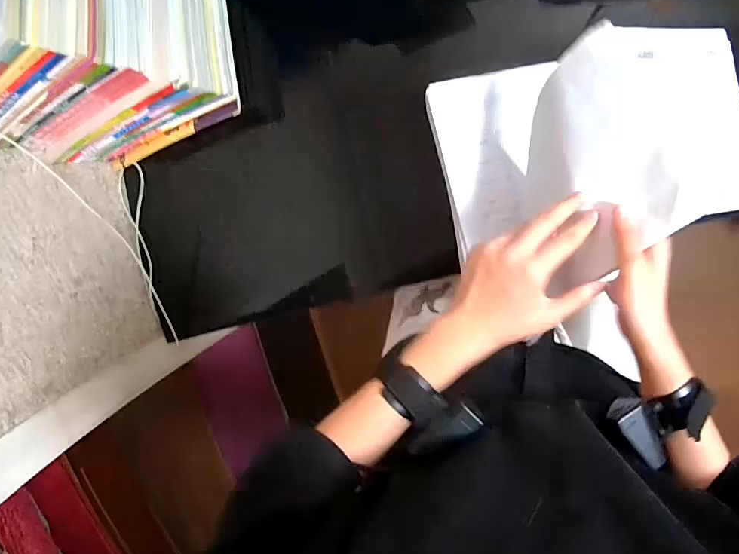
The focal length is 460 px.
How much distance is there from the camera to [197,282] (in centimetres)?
96.2

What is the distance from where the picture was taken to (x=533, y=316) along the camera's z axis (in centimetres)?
35.7

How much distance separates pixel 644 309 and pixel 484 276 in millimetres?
133

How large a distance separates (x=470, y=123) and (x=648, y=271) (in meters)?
0.330

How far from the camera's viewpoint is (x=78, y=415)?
591 mm

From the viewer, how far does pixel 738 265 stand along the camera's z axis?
51.51 inches

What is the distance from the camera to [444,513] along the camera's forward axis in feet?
0.905

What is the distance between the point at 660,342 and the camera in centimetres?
31.5

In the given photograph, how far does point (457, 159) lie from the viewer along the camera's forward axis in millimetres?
581

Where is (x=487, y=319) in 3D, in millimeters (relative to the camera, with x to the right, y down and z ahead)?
(96, 35, 368)

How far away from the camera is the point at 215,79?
630mm

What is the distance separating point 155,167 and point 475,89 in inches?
25.03

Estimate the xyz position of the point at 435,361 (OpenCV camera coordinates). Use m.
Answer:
(0.055, 0.070, 0.380)

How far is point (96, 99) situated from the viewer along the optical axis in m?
0.520

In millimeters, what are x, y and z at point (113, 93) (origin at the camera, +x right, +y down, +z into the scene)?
(-357, -243, 519)
